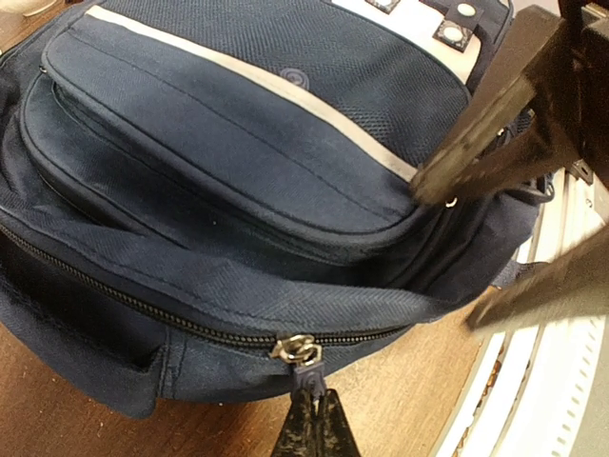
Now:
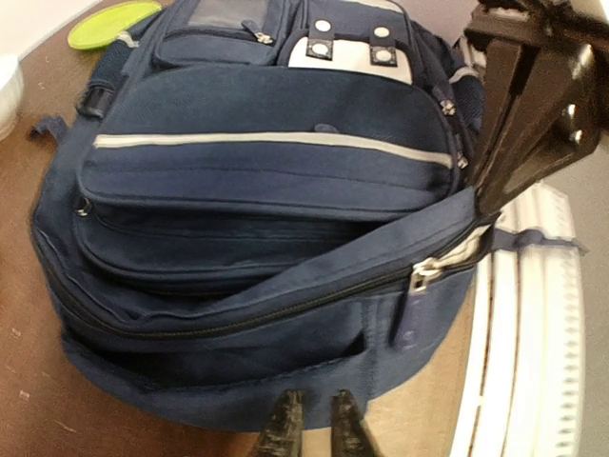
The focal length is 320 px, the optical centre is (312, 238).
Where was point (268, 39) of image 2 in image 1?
out of view
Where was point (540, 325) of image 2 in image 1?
[555, 357]
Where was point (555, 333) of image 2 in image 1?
[567, 372]
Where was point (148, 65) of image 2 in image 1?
out of view
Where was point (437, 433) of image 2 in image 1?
[416, 446]
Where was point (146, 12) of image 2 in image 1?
out of view
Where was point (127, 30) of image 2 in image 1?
out of view
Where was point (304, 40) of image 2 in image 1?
out of view
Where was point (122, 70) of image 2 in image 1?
out of view
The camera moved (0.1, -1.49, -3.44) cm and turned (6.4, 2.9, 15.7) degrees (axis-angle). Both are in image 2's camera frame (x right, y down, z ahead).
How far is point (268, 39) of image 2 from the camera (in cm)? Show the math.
Same point in image 1: out of view, so can't triangulate
Depth ≈ 24.9 cm
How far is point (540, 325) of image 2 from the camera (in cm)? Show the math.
Same point in image 1: (555, 357)
Lens distortion: too large to triangulate
Depth ≈ 21.3 cm
